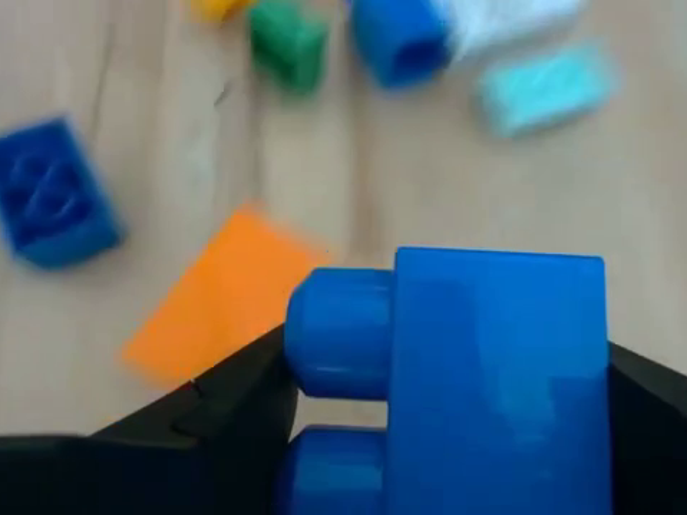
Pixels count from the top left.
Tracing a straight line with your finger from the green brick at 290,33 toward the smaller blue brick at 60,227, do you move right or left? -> left
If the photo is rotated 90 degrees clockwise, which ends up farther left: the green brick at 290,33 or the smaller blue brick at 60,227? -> the smaller blue brick
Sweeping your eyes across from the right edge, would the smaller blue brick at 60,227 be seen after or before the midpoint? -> after
